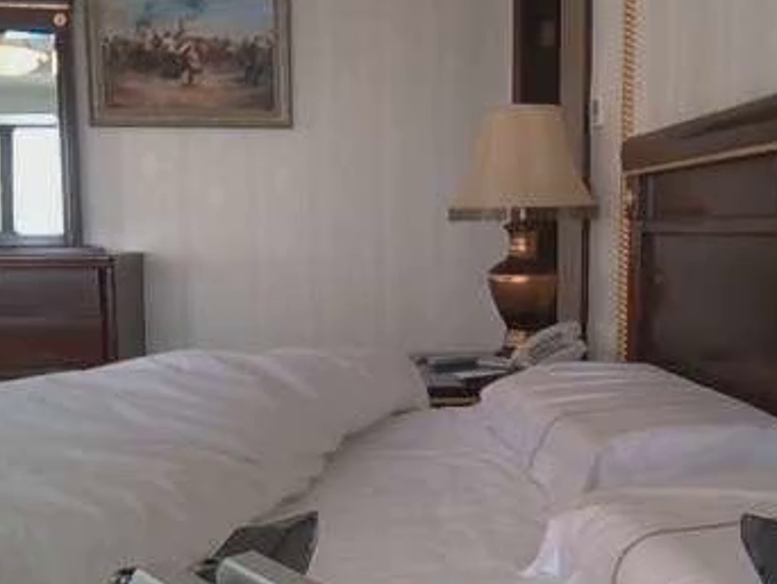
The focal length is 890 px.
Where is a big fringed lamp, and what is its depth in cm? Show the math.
Pixel: (523, 182)
Opposite edges: (486, 113), (555, 299)
Apparent span = √((555 − 486)² + (299 − 113)²) = 198 px
Real span ≈ 56.3 cm
Depth = focal length × real span / apparent span = 890 × 56.3 / 198 = 253.1 cm
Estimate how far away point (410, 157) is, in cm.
374.9
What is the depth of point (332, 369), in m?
1.445
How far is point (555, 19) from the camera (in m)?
3.611
